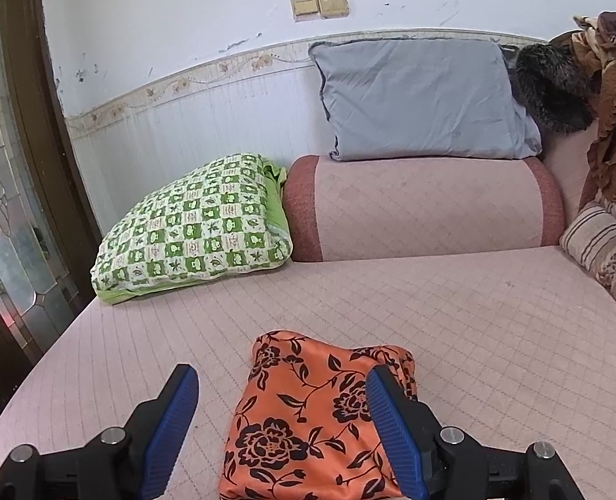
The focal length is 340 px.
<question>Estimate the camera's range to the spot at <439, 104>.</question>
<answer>about 83.1 cm</answer>
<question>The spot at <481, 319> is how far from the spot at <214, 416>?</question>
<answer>about 49.4 cm</answer>
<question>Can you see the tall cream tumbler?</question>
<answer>no</answer>
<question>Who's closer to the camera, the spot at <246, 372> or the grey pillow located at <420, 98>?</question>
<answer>the spot at <246, 372></answer>
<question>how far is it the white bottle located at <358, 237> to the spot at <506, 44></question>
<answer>I don't see any white bottle in this image.</answer>
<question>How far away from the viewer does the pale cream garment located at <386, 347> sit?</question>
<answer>This photo doesn't show any pale cream garment.</answer>
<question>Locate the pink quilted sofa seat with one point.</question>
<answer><491, 332></answer>
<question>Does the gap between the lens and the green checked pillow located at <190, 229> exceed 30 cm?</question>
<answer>yes</answer>
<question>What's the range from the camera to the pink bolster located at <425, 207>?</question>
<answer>about 80.8 cm</answer>
